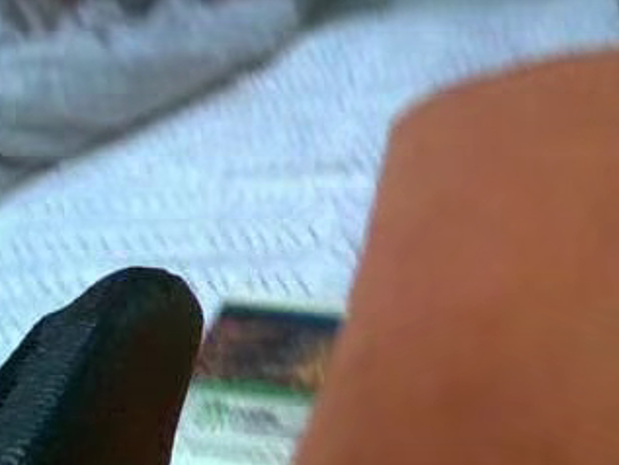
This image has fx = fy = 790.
In this picture, how far from the camera is the spot at pixel (245, 231) in inches? Answer: About 28.2 in.
How far away does the spot at pixel (268, 49) sit from the point where this was shot in inches? Answer: About 41.3 in.
What's the camera depth reading for the spot at pixel (71, 452) in inches? Answer: About 2.6 in.
What's the distance to the spot at pixel (391, 79) from the camera position in inches? Answer: About 36.3 in.
